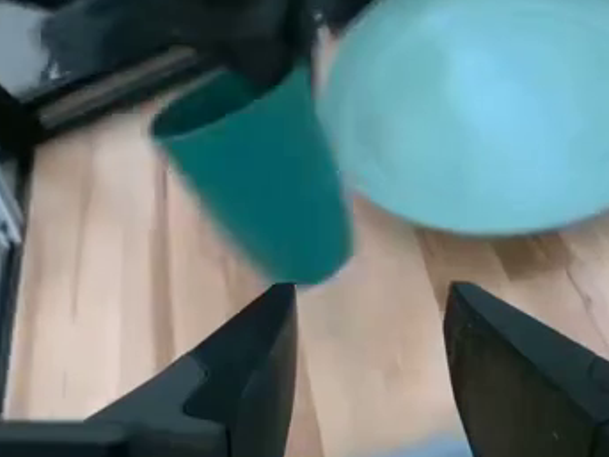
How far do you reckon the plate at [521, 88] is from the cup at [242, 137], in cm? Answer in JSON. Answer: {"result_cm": 25.1}
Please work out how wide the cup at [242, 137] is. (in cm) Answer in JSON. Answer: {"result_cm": 6.2}
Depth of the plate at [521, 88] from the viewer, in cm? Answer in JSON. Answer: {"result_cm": 40.5}
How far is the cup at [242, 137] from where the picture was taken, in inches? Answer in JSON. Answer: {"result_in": 9.2}
